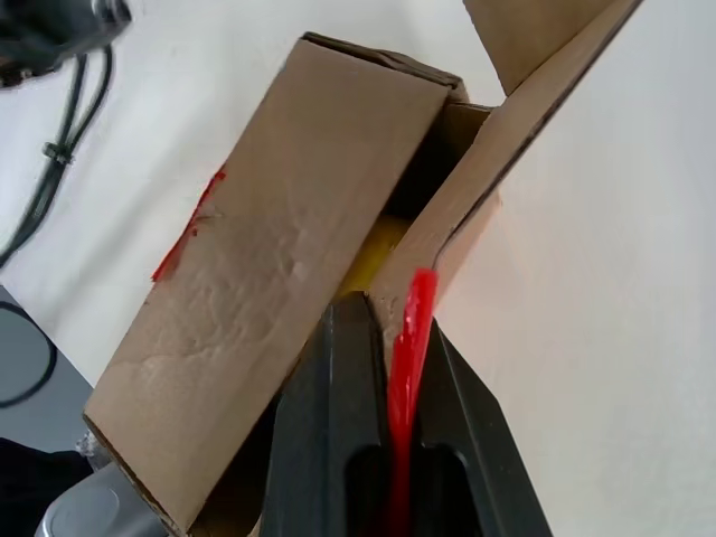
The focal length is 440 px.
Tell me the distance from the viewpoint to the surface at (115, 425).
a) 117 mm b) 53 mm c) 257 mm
a) 117 mm

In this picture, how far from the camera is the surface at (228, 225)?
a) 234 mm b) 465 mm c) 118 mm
c) 118 mm

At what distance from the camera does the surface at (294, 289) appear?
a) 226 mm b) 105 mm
b) 105 mm

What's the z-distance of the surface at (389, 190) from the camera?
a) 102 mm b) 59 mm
a) 102 mm

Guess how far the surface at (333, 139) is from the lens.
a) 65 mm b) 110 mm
b) 110 mm

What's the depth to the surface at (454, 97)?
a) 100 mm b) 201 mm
a) 100 mm

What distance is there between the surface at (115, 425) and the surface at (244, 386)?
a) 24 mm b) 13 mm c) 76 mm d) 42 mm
d) 42 mm

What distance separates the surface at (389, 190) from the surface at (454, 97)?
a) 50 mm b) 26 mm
b) 26 mm

